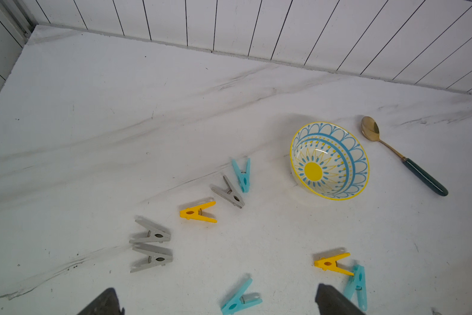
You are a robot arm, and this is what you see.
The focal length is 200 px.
Q1. How far forward of the tool tip is the spoon near (370, 129), along the tool axis? [centimeters]
A1. 31.7 cm.

Q2. Give the end-effector-frame move to the teal-blue plastic clothespin near (234, 304), all three parts. [centimeters]
A2. Right by 3.0 cm, then down by 17.3 cm, then forward by 10.8 cm.

Q3. How far is the teal clothespin near (242, 175) laterally from where the fingertips are? [centimeters]
A3. Right by 4.9 cm.

Q4. Follow the gripper's pointing line: does it get within 4 cm of the yellow plastic clothespin near (190, 213)?
A4. No.

